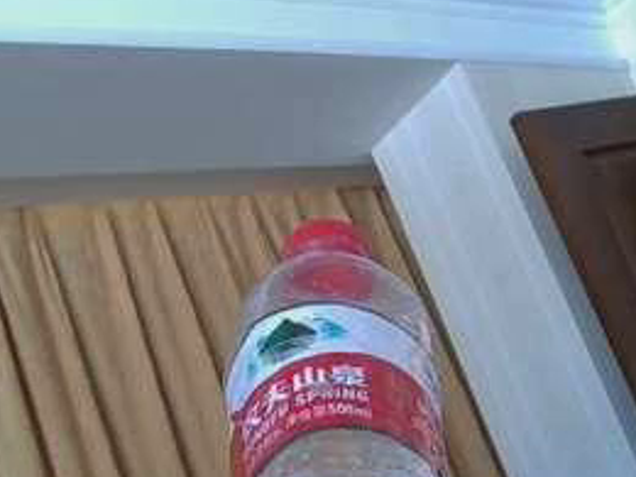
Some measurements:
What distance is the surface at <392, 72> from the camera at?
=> 2511 millimetres
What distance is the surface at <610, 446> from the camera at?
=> 2243 millimetres
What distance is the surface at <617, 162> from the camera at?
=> 2422 millimetres
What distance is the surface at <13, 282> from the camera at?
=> 2558 millimetres
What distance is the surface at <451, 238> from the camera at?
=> 2632 millimetres
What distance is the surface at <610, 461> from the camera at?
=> 2245 millimetres
